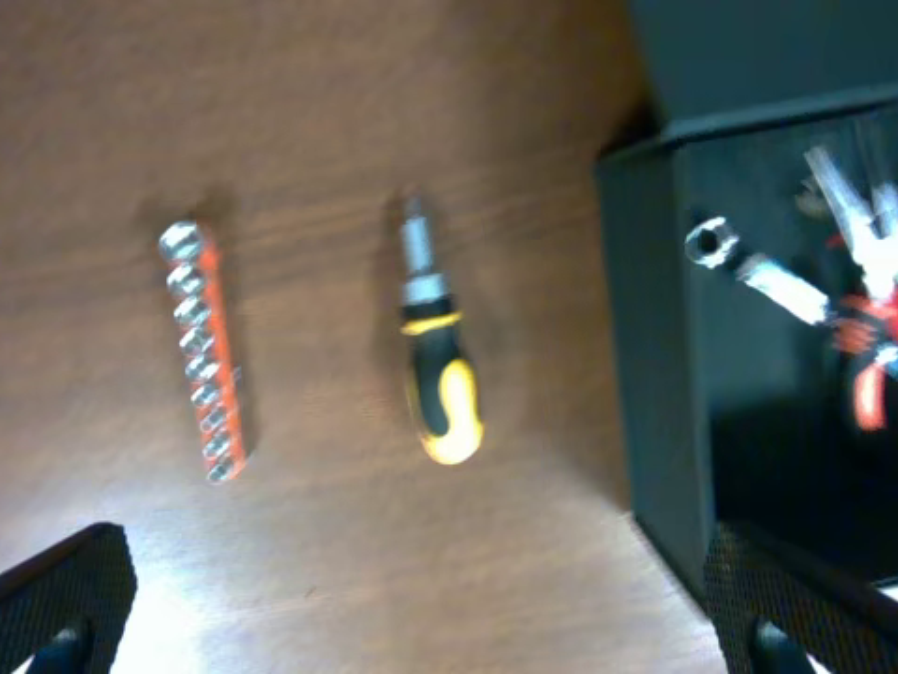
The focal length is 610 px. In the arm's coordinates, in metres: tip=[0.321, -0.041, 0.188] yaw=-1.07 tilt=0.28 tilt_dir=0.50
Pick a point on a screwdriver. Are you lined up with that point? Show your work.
Screwdriver: at (444, 390)
Going straight down, the gripper lands at: (421, 344)
Offset right in the image ≈ 0.010 m
Offset up in the image ≈ -0.020 m
Image right, in the arm's axes = (cos(yaw), sin(yaw)) = (cos(-1.07), sin(-1.07)) = (0.480, -0.877)
Image up, in the arm's axes = (-sin(yaw), cos(yaw)) = (0.877, 0.480)
Move = offset right × image right + offset up × image up = 0.010 × (0.480, -0.877) + (-0.020) × (0.877, 0.480) = (-0.013, -0.018) m
Target = tip + move = (0.321, -0.041) + (-0.013, -0.018) = (0.308, -0.059) m
Distance to move = √((-0.013)² + (-0.018)²) = 0.022 m
Lined up (within 0.02 m)? 0.022 ≥ 0.02, so no
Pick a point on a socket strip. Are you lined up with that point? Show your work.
Socket strip: at (189, 251)
Going straight down, the gripper lands at: (421, 344)
Offset right in the image ≈ -0.101 m
Offset up in the image ≈ 0.038 m
Image right, in the arm's axes = (cos(yaw), sin(yaw)) = (cos(-1.07), sin(-1.07)) = (0.480, -0.877)
Image up, in the arm's axes = (-sin(yaw), cos(yaw)) = (0.877, 0.480)
Move = offset right × image right + offset up × image up = -0.101 × (0.480, -0.877) + 0.038 × (0.877, 0.480) = (-0.015, 0.107) m
Target = tip + move = (0.321, -0.041) + (-0.015, 0.107) = (0.306, 0.066) m
Distance to move = √((-0.015)² + 0.107²) = 0.108 m
Lined up (within 0.02 m)? 0.108 ≥ 0.02, so no
